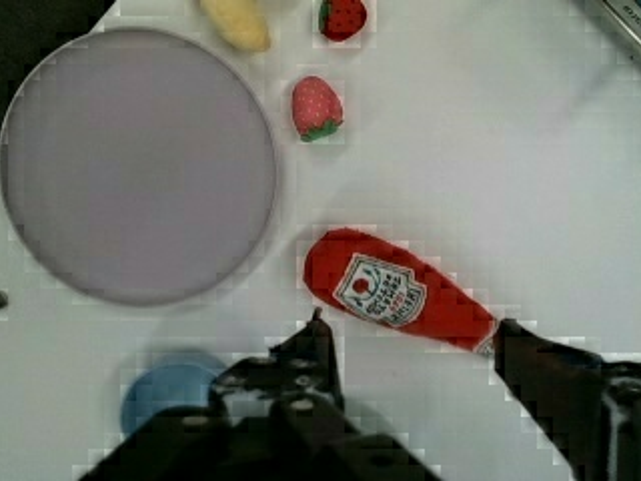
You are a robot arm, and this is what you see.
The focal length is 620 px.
- Can you tell if the Ketchup is more than 1200 millimetres away from the camera?
- nope
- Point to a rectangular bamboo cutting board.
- not in frame
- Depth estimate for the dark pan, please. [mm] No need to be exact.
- not in the image
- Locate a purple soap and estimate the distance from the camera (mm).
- not in this picture
